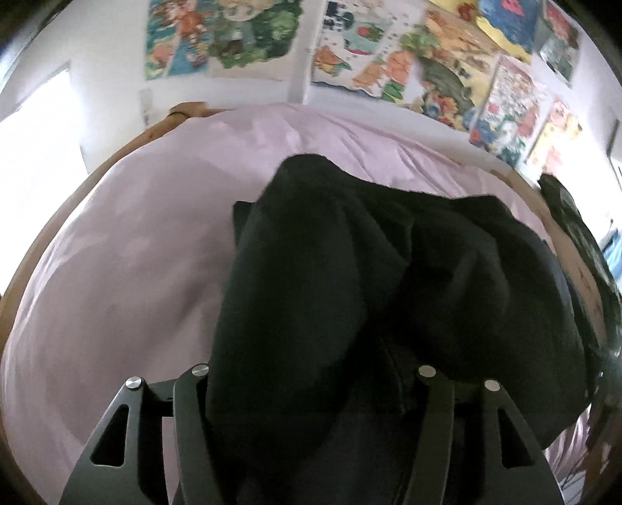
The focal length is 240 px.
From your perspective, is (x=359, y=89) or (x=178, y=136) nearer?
(x=178, y=136)

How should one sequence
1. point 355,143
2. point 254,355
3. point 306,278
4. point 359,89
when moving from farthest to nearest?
point 359,89 > point 355,143 > point 306,278 > point 254,355

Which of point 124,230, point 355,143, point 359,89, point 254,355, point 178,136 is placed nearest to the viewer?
point 254,355

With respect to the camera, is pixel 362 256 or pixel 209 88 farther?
pixel 209 88

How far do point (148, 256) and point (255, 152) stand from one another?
0.231 m

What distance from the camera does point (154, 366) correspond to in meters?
0.126

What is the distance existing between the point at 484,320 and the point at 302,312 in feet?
0.358

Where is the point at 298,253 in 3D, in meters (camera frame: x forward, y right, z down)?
(0.125, -0.007, -0.004)

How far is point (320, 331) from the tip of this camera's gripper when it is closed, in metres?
0.028

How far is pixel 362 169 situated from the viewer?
0.433m

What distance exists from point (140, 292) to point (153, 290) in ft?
0.041

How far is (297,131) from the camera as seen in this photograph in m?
0.410

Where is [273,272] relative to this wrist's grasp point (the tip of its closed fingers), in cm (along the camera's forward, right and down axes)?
(-1.7, -1.9, -2.9)

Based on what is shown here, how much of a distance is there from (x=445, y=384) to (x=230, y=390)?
0.077m

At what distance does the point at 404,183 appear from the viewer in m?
0.453

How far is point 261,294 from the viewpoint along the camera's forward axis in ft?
0.344

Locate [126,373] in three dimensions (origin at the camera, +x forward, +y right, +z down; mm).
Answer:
(115, -132, 81)

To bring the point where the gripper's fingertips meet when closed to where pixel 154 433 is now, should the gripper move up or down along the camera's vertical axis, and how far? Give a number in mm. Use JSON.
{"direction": "down", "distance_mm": 24}

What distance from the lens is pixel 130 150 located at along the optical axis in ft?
1.150

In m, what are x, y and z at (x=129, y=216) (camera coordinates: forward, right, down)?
(0.193, -0.193, -0.046)

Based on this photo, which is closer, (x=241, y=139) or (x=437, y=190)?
(x=241, y=139)

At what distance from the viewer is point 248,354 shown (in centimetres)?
8.6

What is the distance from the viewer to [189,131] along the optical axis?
328 mm

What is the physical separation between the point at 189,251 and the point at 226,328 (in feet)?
0.418

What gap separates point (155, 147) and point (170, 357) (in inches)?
12.68

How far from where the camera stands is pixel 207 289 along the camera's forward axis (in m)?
0.177

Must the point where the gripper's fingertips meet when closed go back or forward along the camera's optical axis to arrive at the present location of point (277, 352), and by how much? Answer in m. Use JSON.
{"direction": "back", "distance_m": 0.040}
